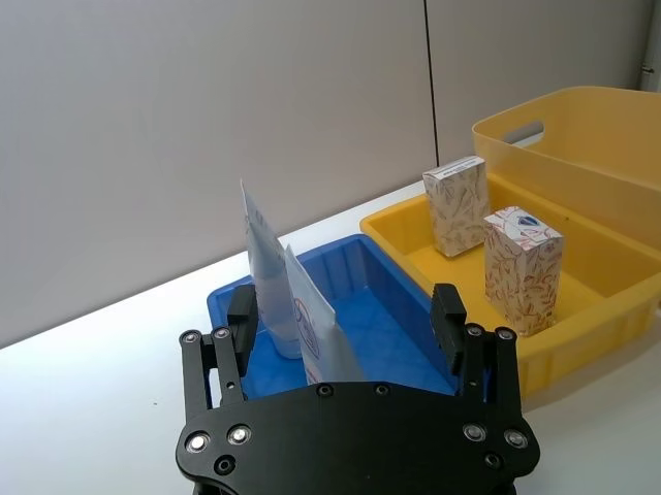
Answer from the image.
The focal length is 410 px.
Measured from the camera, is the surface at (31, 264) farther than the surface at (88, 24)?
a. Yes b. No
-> a
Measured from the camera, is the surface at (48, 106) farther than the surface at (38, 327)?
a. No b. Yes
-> a
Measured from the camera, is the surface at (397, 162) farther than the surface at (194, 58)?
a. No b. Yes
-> b
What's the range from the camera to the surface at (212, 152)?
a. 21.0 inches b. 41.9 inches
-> a
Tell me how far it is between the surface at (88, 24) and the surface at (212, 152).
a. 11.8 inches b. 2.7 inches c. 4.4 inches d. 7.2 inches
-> d
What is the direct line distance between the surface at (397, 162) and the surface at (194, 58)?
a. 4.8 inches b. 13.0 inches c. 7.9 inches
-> b
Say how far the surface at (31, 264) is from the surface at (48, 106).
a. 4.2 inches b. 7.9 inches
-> b
